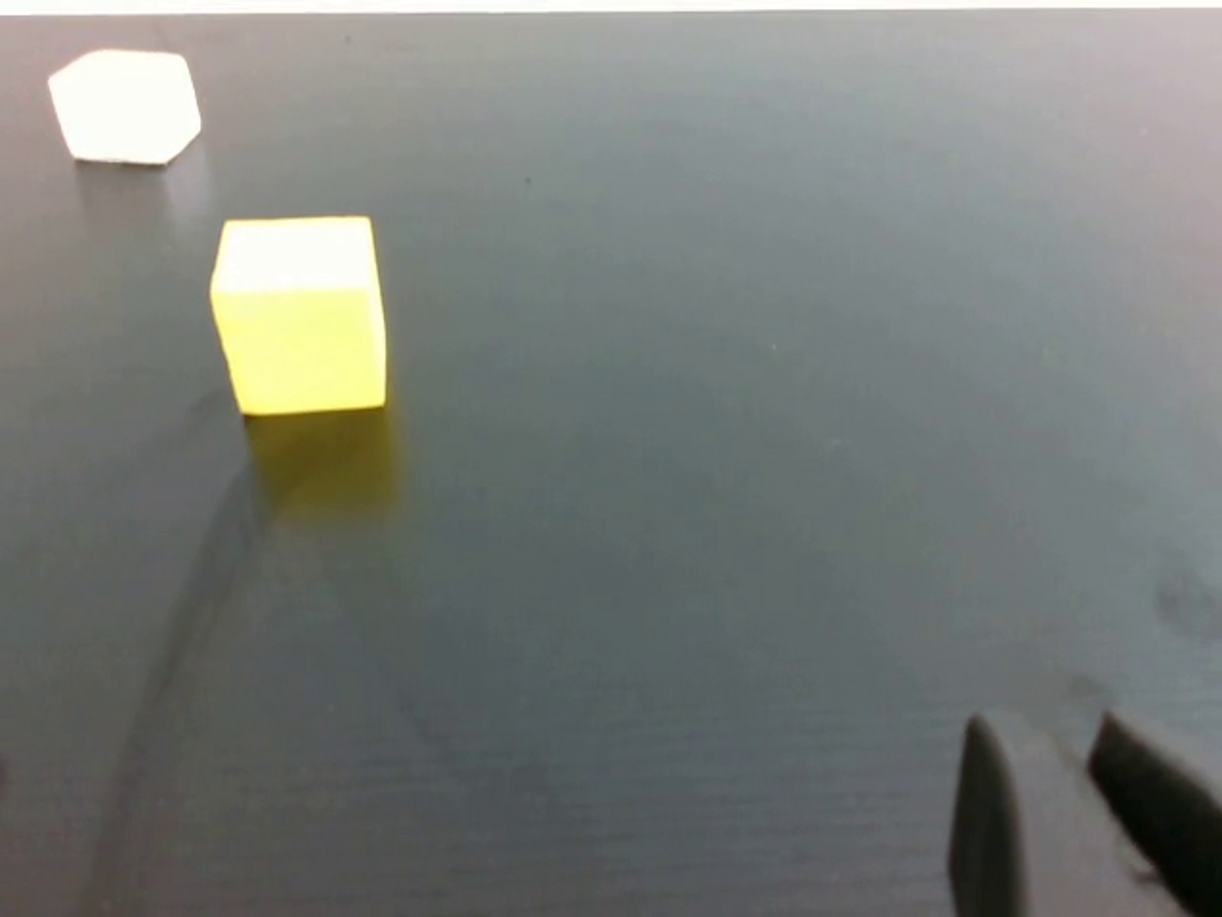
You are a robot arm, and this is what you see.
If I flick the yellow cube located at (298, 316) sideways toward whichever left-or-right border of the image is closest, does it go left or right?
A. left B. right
A. left

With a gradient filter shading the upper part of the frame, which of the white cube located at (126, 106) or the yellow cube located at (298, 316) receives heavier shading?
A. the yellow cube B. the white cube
B. the white cube

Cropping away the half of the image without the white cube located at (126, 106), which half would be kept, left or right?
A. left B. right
A. left

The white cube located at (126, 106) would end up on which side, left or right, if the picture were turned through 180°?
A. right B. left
A. right

